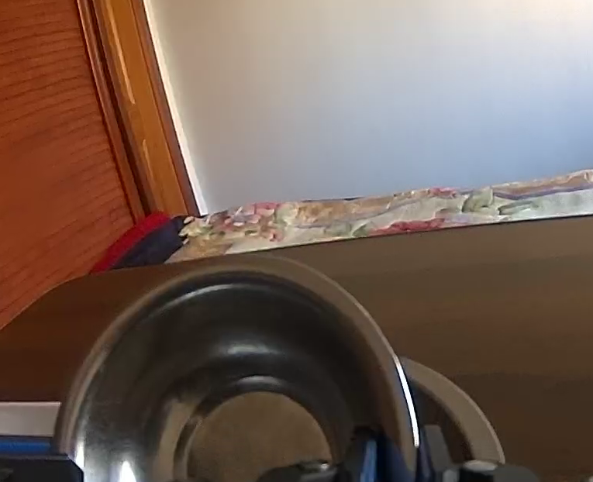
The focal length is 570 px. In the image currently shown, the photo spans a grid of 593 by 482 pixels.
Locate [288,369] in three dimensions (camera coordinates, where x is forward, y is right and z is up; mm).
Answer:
(184, -3, -41)

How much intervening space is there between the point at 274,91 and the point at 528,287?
2.091 metres

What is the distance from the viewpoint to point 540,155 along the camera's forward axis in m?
1.993

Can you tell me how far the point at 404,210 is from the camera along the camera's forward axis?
138.8cm

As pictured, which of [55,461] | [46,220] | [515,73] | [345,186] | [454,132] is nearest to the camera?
[55,461]

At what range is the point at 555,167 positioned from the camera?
198.6cm

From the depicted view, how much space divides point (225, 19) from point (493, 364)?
2.261 meters

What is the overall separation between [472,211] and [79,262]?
936 millimetres

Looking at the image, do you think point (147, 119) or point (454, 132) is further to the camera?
point (147, 119)

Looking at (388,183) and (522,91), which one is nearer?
(522,91)

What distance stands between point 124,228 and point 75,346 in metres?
1.049

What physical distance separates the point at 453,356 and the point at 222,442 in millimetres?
155

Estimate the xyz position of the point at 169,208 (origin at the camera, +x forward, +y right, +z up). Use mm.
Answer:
(2478, -559, 150)

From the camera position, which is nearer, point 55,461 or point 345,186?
point 55,461

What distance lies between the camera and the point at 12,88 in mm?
1147

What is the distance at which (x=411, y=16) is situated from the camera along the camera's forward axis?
6.527 ft

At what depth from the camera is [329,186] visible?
2.380 metres

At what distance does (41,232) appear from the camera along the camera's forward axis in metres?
1.214

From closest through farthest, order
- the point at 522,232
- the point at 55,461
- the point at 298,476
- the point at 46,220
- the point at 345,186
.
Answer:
the point at 298,476, the point at 55,461, the point at 522,232, the point at 46,220, the point at 345,186

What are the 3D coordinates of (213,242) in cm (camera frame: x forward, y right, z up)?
(145.2, -21.1, -0.3)

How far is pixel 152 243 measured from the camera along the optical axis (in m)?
1.426

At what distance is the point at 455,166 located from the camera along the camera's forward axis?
84.33 inches

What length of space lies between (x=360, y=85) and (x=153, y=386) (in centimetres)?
209.7
